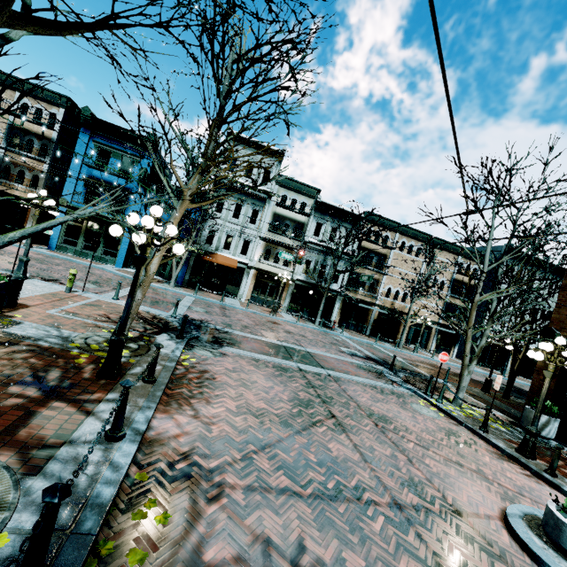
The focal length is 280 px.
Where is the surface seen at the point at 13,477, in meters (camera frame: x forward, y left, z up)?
(3.16, 3.01, -2.16)

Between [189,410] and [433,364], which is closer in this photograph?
[189,410]

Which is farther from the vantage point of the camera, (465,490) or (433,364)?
(433,364)

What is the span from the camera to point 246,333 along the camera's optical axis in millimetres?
14258

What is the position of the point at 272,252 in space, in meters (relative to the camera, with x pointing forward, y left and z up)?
(26.73, 1.04, 2.88)

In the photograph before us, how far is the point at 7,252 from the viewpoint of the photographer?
1705 cm

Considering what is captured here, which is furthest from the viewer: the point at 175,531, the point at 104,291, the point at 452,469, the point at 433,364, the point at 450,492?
the point at 433,364

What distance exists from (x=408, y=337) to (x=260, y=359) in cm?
2474

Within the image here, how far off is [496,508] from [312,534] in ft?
14.4

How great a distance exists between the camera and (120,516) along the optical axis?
3232mm

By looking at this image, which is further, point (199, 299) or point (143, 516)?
point (199, 299)

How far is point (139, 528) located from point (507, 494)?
7.45 meters

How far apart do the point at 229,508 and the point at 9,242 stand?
3933mm

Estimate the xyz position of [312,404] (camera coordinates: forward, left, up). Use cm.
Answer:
(796, -81, -340)

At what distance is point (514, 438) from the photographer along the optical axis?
9.83 metres

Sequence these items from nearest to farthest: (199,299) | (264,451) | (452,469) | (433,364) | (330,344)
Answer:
(264,451) < (452,469) < (330,344) < (199,299) < (433,364)

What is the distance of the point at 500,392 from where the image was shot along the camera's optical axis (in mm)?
19484

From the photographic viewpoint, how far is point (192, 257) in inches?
990

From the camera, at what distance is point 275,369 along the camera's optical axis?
394 inches

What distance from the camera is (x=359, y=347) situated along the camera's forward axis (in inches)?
801

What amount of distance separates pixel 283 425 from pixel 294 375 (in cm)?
372

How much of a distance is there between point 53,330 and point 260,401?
18.8 feet

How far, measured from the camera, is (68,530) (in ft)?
9.18
